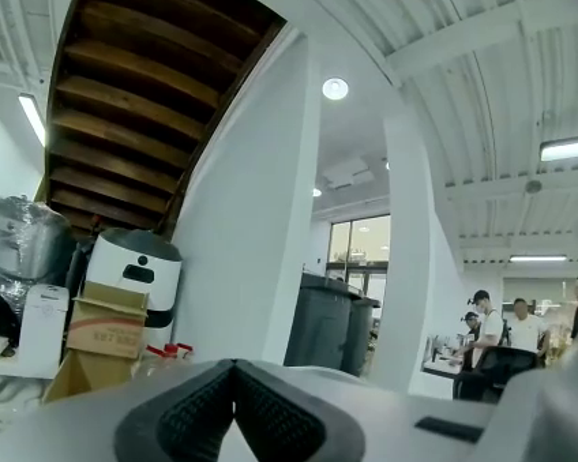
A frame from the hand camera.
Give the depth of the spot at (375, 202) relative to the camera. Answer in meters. 7.001
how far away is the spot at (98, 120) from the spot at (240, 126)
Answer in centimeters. 109.8
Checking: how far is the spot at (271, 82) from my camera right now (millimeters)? 1215
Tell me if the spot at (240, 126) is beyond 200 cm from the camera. No.
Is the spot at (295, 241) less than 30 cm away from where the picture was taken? No.
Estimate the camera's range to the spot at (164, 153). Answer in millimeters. 1427
